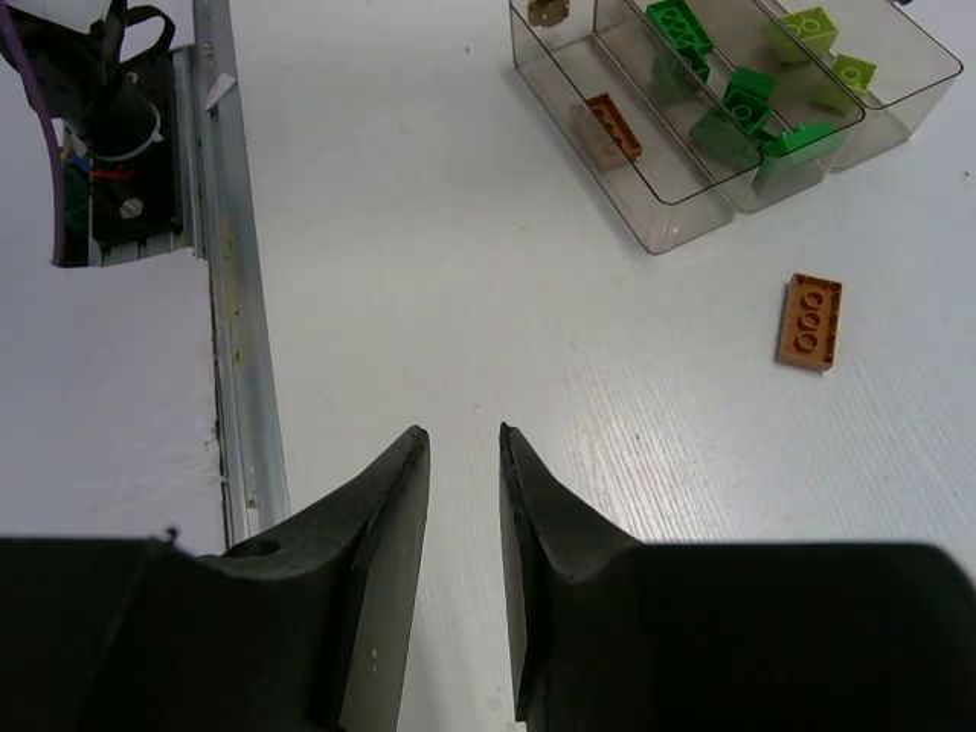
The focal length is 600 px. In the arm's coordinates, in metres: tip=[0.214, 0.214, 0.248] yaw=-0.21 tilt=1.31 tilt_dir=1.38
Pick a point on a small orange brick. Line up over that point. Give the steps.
Small orange brick: at (812, 319)
Spot straight below the gripper: (500, 561)
Error right in the image ≈ 0.209 m
Error up in the image ≈ 0.154 m
Image right, in the arm's axes = (cos(yaw), sin(yaw)) = (cos(-0.21), sin(-0.21)) = (0.978, -0.208)
Image up, in the arm's axes = (-sin(yaw), cos(yaw)) = (0.208, 0.978)
Move = error right × image right + error up × image up = 0.209 × (0.978, -0.208) + 0.154 × (0.208, 0.978) = (0.236, 0.107) m
Target = tip + move = (0.214, 0.214) + (0.236, 0.107) = (0.450, 0.321) m
Distance to move = √(0.236² + 0.107²) = 0.259 m
Lined up before moving (within 0.02 m)? 0.259 ≥ 0.02, so no
